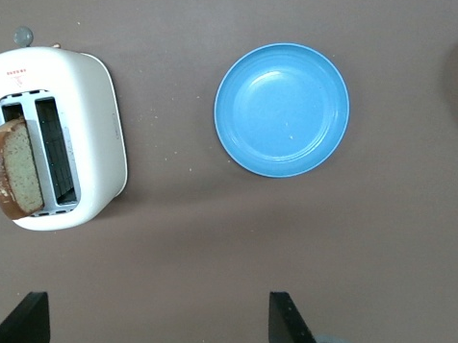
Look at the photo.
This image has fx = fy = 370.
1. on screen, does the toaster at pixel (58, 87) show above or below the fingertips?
above
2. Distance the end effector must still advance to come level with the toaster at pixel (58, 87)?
27.7cm
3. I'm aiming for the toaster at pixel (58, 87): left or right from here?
left
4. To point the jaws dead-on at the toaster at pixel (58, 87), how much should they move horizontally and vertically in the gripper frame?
left 13.6cm, up 12.0cm
